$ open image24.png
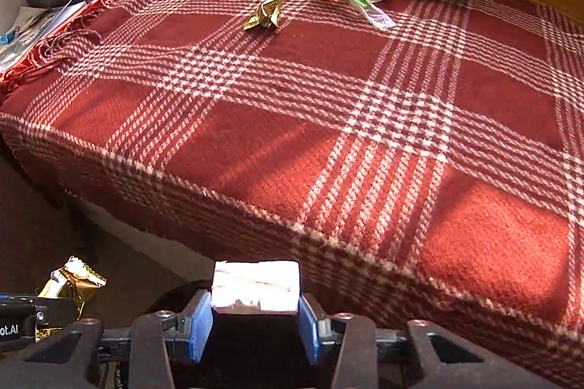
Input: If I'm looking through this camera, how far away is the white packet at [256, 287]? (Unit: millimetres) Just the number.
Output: 146
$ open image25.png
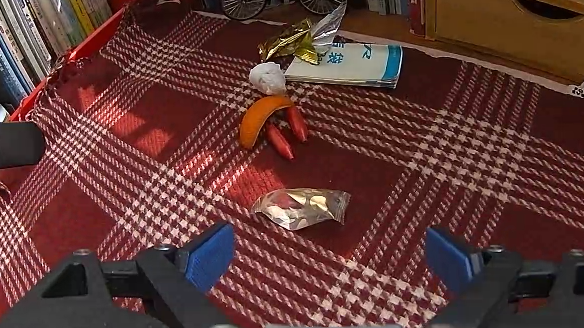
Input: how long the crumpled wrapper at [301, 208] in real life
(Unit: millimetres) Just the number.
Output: 74
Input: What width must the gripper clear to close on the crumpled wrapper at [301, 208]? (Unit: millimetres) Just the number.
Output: 31
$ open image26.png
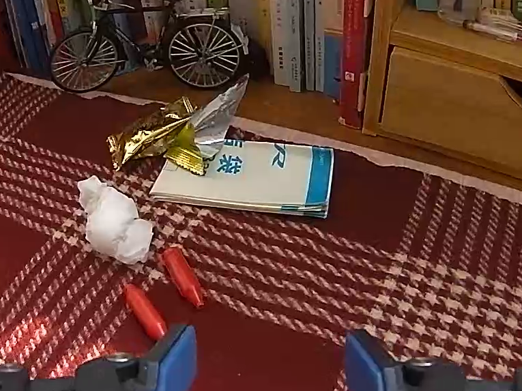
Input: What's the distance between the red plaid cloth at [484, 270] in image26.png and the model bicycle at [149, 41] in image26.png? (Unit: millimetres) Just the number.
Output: 345
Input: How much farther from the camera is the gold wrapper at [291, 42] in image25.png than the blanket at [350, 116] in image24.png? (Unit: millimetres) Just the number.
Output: 132
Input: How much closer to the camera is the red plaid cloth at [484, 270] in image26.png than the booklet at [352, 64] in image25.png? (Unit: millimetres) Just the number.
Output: 95
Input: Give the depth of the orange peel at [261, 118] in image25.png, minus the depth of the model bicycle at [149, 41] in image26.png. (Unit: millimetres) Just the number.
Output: -108
